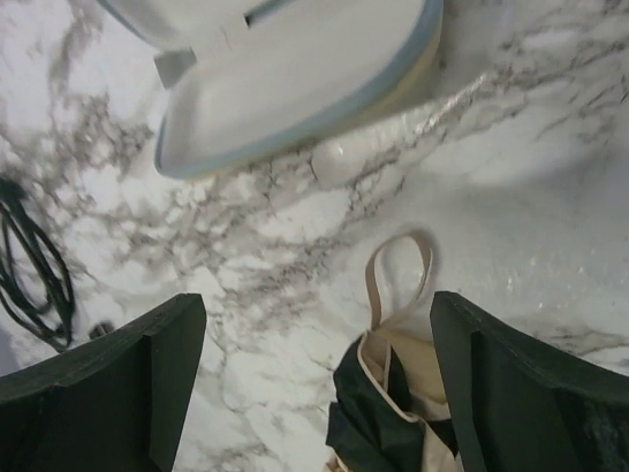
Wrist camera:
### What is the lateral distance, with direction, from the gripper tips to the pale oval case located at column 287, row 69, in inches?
left by 0.7 inches

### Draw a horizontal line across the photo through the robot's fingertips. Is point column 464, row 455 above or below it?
below

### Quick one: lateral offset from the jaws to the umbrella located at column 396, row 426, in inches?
right by 1.3 inches

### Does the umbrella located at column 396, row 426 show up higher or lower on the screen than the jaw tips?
lower

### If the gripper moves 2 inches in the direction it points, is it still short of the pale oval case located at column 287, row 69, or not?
yep

